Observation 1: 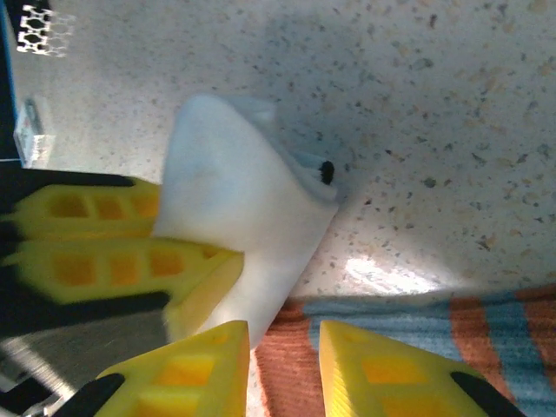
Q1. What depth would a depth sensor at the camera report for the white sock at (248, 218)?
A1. roughly 3.9 in

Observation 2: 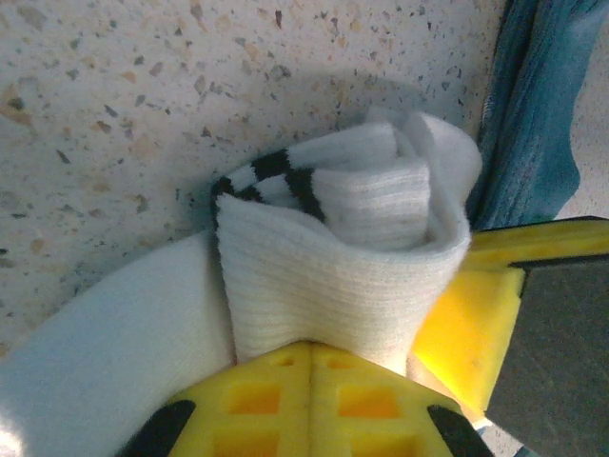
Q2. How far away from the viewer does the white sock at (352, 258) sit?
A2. roughly 2.7 in

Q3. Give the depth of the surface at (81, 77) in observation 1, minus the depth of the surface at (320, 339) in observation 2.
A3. 8.4 in

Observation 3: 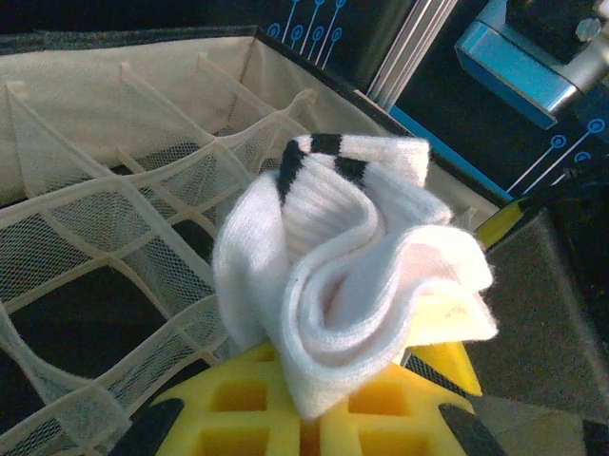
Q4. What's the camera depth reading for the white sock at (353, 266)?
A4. roughly 2.7 in

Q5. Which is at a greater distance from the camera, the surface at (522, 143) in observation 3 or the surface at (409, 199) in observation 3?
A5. the surface at (522, 143) in observation 3

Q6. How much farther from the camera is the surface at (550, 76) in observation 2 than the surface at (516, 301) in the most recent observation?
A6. 1.8 in

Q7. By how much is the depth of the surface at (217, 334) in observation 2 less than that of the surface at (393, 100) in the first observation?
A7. 1.4 in

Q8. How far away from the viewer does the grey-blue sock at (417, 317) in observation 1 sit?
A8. roughly 4.2 in

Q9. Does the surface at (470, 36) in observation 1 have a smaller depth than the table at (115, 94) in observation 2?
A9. no

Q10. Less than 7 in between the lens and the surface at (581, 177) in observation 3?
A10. yes

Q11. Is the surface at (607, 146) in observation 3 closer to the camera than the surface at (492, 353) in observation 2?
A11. no

